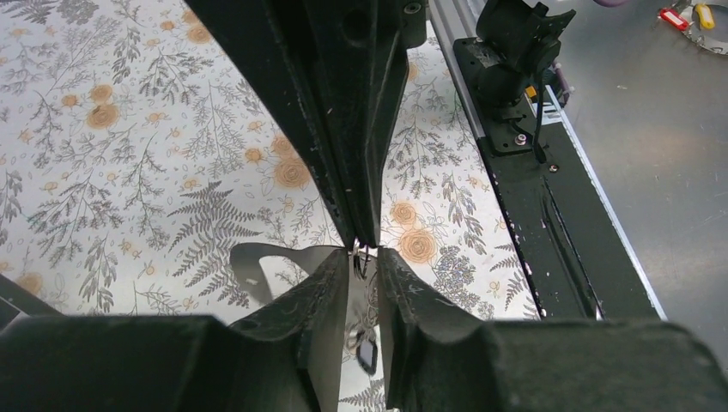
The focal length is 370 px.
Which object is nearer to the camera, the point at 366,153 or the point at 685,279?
the point at 366,153

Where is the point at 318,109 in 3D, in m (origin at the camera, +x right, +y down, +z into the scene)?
(-0.014, -0.030, 0.108)

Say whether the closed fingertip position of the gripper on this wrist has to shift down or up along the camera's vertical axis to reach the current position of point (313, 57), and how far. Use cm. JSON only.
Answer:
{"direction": "up", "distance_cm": 6.0}

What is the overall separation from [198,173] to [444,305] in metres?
0.423

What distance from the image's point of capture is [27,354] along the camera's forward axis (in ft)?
0.103

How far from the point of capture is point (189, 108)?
48.3 cm

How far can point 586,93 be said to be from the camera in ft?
1.688

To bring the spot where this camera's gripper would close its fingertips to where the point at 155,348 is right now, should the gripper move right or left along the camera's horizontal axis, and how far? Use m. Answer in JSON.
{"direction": "left", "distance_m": 0.016}

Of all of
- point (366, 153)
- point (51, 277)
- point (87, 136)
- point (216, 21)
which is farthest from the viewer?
point (87, 136)

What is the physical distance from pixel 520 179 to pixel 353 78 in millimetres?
400

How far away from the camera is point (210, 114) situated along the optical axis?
0.480 metres

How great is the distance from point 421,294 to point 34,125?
0.586m

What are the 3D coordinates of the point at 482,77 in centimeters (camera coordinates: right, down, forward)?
(15.0, -17.0, 47.1)

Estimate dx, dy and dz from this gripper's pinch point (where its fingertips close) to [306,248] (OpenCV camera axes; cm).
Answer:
(-6.3, 2.4, 25.8)

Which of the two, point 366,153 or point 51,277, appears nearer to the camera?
point 366,153

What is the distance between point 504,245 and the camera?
417 mm

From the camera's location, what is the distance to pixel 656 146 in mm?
479

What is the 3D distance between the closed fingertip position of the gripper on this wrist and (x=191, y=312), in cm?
29.9

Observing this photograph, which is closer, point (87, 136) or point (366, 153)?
point (366, 153)

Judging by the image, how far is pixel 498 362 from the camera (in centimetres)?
3.1

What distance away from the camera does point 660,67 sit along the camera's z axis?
0.540m

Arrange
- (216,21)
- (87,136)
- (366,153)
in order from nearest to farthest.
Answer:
(216,21) → (366,153) → (87,136)

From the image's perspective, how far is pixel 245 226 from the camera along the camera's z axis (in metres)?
0.417

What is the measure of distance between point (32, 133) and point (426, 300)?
0.583m

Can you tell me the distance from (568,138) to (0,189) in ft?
2.277

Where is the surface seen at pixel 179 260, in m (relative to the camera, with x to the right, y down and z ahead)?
(-0.201, 0.055, 0.398)

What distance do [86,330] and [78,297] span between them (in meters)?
0.446
